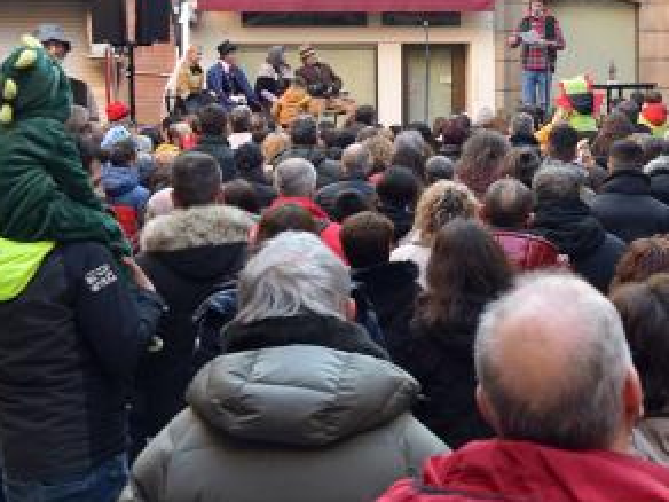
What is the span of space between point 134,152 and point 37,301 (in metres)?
4.93

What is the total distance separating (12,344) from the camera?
4.57 meters

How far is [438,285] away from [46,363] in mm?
1038

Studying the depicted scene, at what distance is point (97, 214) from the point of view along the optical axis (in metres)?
4.64

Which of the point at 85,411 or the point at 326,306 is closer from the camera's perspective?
the point at 326,306

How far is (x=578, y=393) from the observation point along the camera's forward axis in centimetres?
244

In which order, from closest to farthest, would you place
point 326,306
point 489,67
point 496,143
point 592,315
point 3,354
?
1. point 592,315
2. point 326,306
3. point 3,354
4. point 496,143
5. point 489,67

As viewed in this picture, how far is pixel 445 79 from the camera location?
2557 cm

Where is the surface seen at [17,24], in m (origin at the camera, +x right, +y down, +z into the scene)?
(-4.57, -3.32, 25.21)

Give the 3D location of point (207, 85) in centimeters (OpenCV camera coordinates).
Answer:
(-136, -179, 1850)

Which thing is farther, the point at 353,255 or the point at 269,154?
the point at 269,154

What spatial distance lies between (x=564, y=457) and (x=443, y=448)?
2.75ft

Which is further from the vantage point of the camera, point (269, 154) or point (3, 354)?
point (269, 154)

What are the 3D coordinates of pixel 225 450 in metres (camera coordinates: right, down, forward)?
(-0.20, 0.38, 3.34)

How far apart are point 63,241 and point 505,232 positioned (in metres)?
1.56

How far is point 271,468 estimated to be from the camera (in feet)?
10.8

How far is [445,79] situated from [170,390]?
802 inches

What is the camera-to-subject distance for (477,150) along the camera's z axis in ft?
24.1

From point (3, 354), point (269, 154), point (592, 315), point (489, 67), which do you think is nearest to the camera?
point (592, 315)

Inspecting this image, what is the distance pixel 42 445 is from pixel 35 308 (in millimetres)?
364

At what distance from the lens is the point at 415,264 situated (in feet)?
17.5

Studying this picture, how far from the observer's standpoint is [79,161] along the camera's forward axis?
4592 millimetres

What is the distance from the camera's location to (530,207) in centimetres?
558
